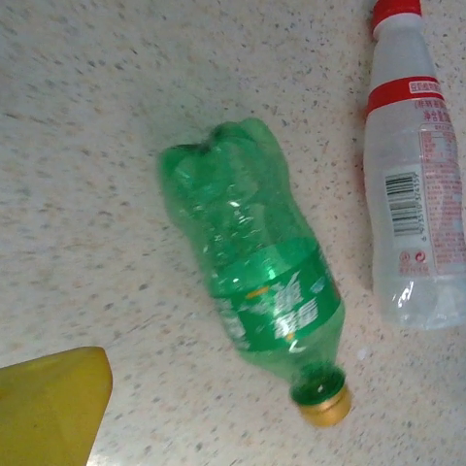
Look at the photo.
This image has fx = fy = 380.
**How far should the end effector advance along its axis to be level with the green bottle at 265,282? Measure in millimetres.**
approx. 68 mm

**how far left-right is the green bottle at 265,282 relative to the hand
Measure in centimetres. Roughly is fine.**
left by 1 cm

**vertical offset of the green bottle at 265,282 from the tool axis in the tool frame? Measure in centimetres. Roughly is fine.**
down by 2 cm

